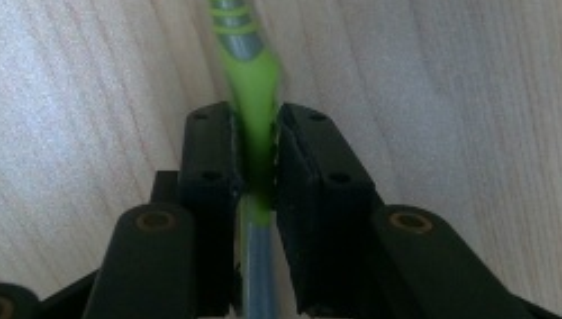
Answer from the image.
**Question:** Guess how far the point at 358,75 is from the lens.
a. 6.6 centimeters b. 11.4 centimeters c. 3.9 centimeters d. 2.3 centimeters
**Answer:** b.

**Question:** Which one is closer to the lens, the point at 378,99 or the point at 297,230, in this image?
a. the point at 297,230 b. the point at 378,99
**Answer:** a.

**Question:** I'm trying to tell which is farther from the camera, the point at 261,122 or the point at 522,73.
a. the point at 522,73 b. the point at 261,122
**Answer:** a.

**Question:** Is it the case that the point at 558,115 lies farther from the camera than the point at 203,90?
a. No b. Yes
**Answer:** b.

